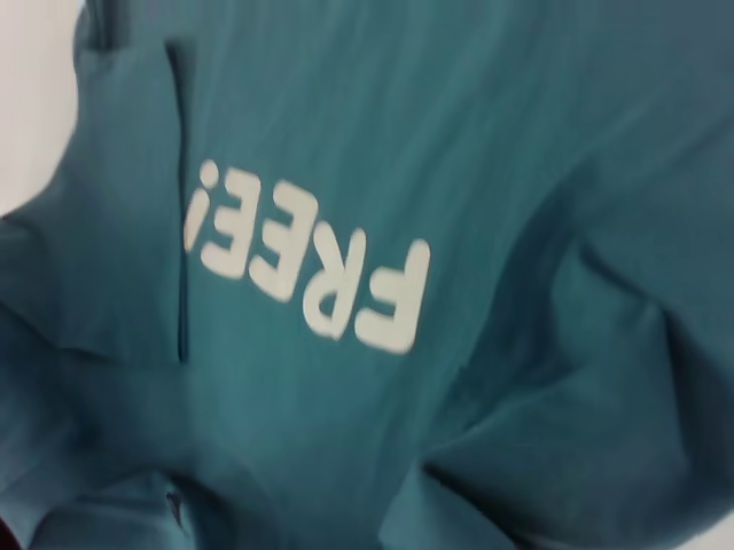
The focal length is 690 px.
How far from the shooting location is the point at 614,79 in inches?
10.01

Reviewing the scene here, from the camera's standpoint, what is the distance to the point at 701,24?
0.235 meters

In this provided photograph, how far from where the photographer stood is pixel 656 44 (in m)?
0.244

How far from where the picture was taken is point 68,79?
1.674 feet

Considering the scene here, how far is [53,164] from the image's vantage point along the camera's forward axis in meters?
0.514

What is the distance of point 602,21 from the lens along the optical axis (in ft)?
0.838

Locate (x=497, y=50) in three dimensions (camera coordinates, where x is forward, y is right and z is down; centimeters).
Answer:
(27.9, 4.9, -9.1)

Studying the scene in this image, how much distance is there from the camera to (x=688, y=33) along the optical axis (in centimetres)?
23.8

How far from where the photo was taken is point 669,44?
9.52 inches

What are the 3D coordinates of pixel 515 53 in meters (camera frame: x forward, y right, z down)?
(0.275, 0.056, -0.089)

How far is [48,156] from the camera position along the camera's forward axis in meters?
0.521

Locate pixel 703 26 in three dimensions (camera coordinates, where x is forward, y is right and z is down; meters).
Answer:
(0.235, 0.110, -0.084)
